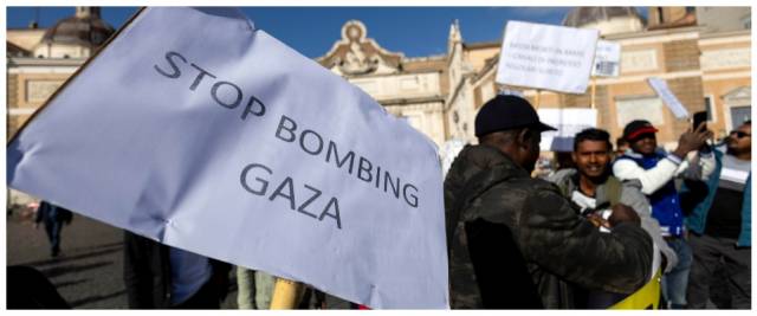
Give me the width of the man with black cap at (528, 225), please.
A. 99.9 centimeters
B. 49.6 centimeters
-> B
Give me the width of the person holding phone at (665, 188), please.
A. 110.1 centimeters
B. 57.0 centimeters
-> B
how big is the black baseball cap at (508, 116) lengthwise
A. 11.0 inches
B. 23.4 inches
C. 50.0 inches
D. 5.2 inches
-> A
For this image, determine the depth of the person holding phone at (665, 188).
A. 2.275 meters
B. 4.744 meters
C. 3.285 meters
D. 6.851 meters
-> B
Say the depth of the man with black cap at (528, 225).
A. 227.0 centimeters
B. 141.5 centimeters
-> A
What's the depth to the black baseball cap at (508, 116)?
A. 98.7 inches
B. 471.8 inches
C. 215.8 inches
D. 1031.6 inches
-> A
